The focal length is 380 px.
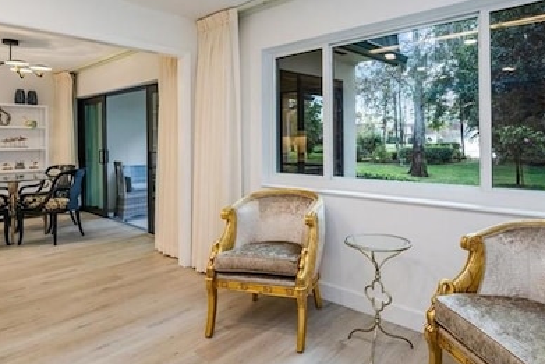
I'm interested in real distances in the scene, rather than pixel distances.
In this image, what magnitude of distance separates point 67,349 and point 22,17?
242cm

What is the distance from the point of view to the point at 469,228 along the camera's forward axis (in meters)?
2.27

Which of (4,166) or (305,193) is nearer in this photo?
(305,193)

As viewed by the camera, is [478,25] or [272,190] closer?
[478,25]

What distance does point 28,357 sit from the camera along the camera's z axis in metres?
2.59

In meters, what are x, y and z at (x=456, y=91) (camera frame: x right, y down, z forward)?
(1.27, -0.62, 2.40)

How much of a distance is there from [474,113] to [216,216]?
253 centimetres

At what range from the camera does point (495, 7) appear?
2.12 m

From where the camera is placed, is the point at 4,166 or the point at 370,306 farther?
the point at 4,166

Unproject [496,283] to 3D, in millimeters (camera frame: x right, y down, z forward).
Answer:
(1178, 527, 1907)

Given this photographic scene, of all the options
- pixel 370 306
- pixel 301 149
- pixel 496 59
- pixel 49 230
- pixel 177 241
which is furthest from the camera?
pixel 49 230

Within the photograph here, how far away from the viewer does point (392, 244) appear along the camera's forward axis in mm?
2356

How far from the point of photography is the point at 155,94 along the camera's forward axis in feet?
16.8

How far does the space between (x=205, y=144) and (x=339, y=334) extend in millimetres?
2205

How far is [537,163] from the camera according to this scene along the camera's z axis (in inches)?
82.2

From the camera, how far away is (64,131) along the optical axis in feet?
23.4

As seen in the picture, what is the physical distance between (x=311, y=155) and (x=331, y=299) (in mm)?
1227

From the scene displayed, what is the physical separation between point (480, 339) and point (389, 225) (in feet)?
3.88

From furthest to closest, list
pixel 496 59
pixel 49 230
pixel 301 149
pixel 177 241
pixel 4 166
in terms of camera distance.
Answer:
pixel 4 166 → pixel 49 230 → pixel 177 241 → pixel 301 149 → pixel 496 59

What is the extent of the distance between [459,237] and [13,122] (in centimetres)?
761

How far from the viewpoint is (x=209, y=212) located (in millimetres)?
3891

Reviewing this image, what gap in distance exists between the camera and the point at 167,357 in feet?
8.16

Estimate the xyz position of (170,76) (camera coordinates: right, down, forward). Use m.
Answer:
(-1.14, -1.24, 4.40)
